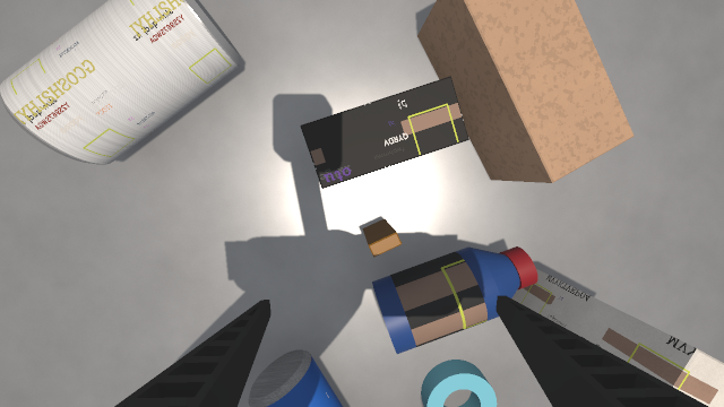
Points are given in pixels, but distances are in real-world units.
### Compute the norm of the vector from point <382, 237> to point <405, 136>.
Approximately 7 cm.

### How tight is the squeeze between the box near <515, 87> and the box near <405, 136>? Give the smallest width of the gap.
Approximately 3 cm.

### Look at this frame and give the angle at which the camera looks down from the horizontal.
Approximately 83°.

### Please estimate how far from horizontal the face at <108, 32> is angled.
Approximately 7°.

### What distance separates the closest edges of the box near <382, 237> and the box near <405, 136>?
Approximately 4 cm.

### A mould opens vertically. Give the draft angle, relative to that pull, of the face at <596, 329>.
Approximately 0°.

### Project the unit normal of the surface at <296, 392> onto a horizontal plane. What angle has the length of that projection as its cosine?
Approximately 55°.

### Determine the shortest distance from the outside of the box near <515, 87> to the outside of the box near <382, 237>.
Approximately 9 cm.

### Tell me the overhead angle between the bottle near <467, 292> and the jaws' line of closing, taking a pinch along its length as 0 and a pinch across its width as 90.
Approximately 18°.

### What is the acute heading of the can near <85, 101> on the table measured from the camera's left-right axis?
Approximately 37°.

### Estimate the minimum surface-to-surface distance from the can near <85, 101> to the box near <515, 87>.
Approximately 13 cm.

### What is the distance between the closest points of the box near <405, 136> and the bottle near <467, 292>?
Approximately 8 cm.

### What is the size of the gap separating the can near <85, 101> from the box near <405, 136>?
Approximately 7 cm.

